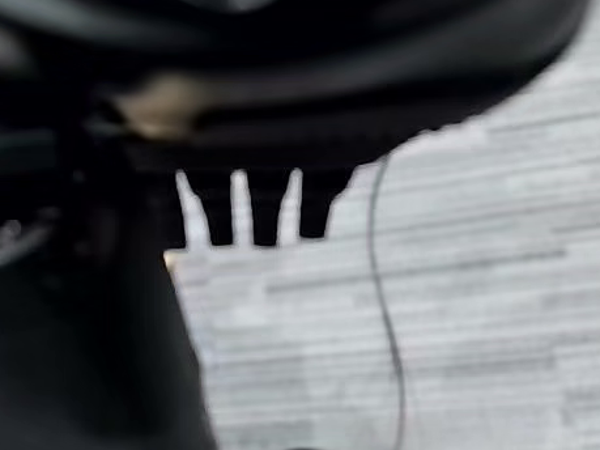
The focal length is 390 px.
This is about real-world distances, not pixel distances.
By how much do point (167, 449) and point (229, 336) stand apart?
550mm

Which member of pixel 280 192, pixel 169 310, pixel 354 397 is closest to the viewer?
pixel 169 310

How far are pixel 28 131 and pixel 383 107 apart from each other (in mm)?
54

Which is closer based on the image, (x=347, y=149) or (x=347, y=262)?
(x=347, y=149)

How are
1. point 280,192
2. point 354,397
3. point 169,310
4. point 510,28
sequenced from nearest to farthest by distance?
point 510,28
point 169,310
point 280,192
point 354,397

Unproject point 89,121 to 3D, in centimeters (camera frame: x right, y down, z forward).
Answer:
(-3.2, -1.6, 5.8)

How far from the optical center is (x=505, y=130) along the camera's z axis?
660 mm

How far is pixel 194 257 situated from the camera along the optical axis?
0.675 meters

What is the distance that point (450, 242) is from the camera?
0.623 m

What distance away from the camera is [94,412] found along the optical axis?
80 mm

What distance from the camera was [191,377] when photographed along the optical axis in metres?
0.098

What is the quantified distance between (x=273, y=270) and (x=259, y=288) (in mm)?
38

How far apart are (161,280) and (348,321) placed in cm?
55.2

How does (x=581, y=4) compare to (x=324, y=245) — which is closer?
(x=581, y=4)

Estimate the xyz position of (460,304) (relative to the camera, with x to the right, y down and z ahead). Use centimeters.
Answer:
(23.1, 11.6, 59.8)

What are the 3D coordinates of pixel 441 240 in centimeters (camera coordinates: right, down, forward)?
(21.2, 2.3, 62.6)

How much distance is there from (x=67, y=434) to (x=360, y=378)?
0.551 metres

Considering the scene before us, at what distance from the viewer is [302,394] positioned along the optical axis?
0.586 m

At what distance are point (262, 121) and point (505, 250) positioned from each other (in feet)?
2.060

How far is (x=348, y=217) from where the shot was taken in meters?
0.657

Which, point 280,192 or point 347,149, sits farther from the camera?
point 280,192

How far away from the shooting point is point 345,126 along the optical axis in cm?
6.5

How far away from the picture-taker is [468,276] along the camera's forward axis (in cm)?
60.7
